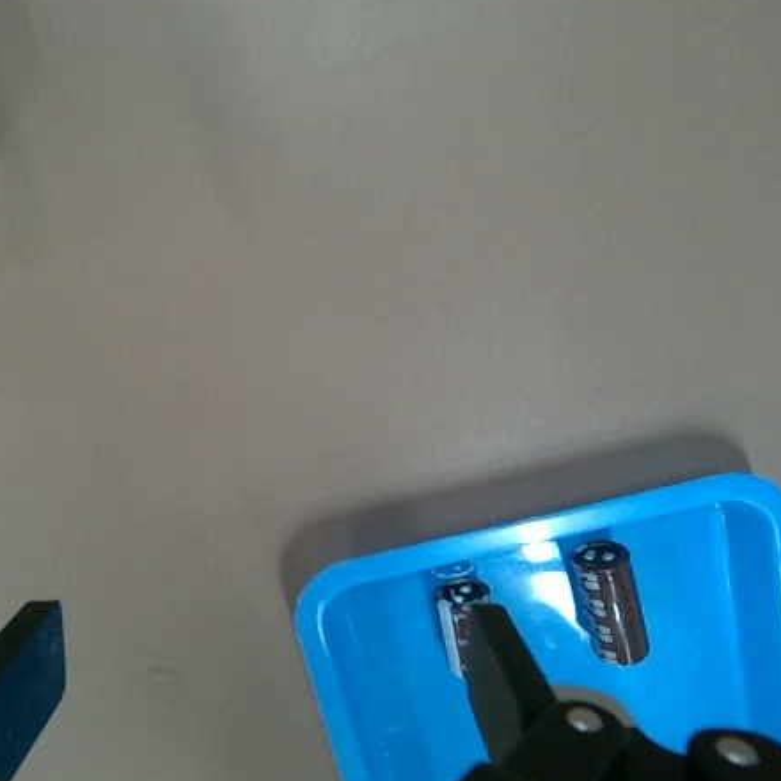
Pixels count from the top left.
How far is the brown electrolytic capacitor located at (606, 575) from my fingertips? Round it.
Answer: The Euclidean distance from the gripper fingertips to the brown electrolytic capacitor located at (606, 575) is 26cm.
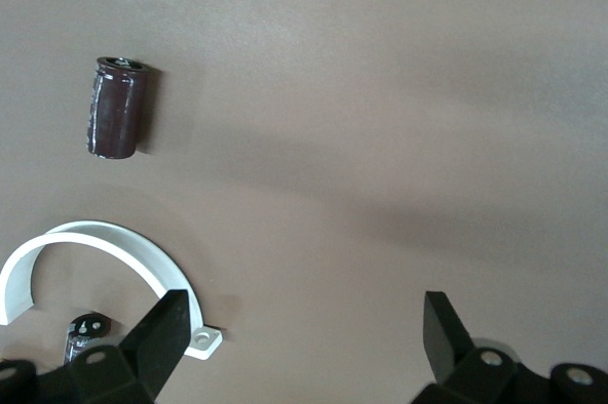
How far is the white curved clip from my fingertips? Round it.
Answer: The Euclidean distance from the gripper fingertips to the white curved clip is 19cm.
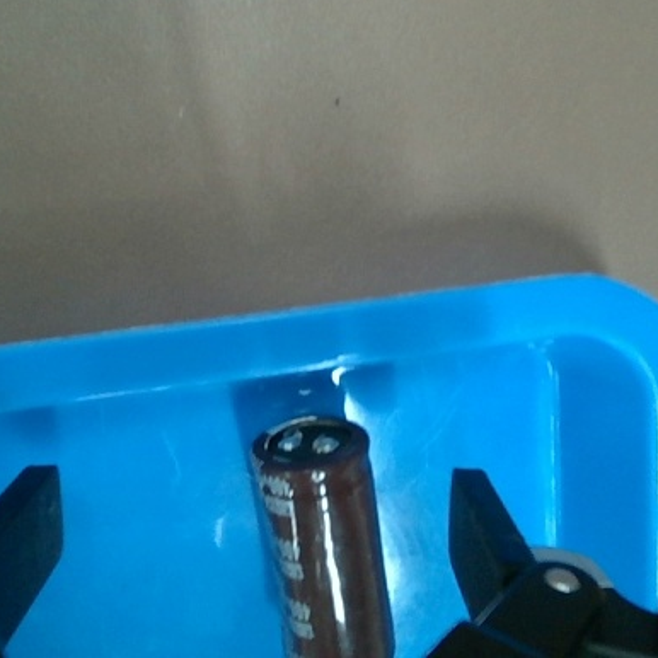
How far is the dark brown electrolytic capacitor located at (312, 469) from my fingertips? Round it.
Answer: The Euclidean distance from the gripper fingertips to the dark brown electrolytic capacitor is 2cm.
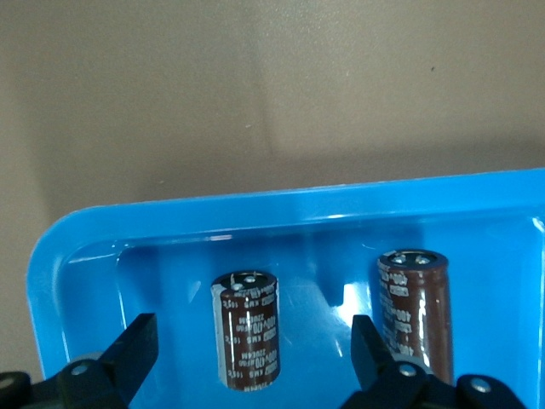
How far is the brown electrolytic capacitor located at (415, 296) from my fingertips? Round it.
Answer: The Euclidean distance from the gripper fingertips to the brown electrolytic capacitor located at (415, 296) is 8cm.
